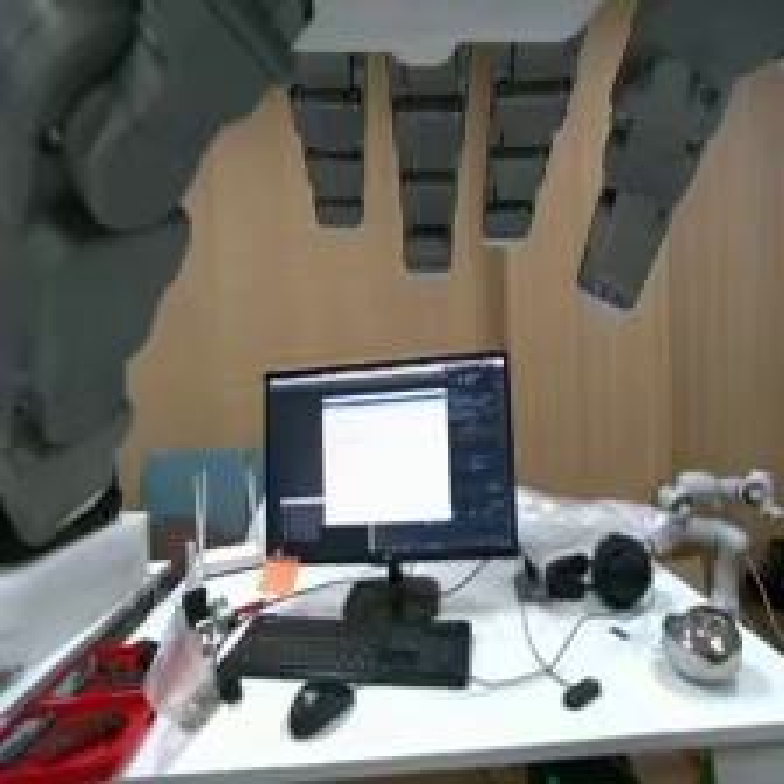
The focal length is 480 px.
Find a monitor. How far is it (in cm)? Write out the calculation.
Pixel: (393, 463)
Edges: (268, 493), (513, 482)
Span in the image = √((513 − 268)² + (493 − 482)²) = 245 px
Physical span ≈ 53.4 cm
Depth = focal length × physical span / span in the image = 480 × 53.4 / 245 = 104.6 cm
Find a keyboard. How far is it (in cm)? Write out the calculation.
Pixel: (274, 645)
Edges: (233, 648), (471, 654)
Span in the image = √((471 − 233)² + (654 − 648)²) = 238 px
Physical span ≈ 44.3 cm
Depth = focal length × physical span / span in the image = 480 × 44.3 / 238 = 89.3 cm
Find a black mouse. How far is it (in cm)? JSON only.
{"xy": [316, 705], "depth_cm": 71.4}
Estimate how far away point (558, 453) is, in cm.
259.3
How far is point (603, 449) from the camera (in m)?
2.571
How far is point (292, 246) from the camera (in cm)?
275.9
